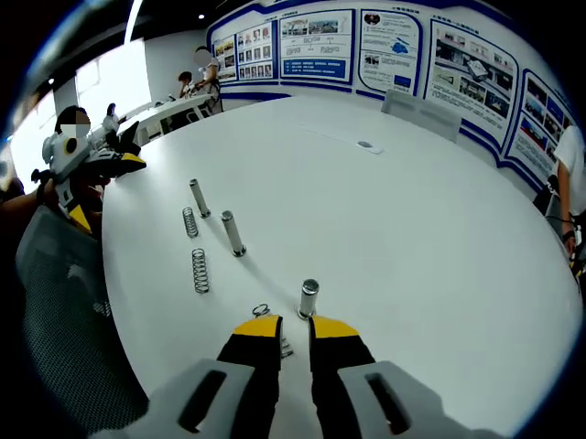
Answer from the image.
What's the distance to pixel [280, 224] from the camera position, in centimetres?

24 centimetres

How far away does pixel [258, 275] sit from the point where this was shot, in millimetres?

192 millimetres

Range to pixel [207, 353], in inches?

5 inches

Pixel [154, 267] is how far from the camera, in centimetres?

19 centimetres

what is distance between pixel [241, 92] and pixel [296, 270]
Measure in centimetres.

410 centimetres

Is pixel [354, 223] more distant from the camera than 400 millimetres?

no

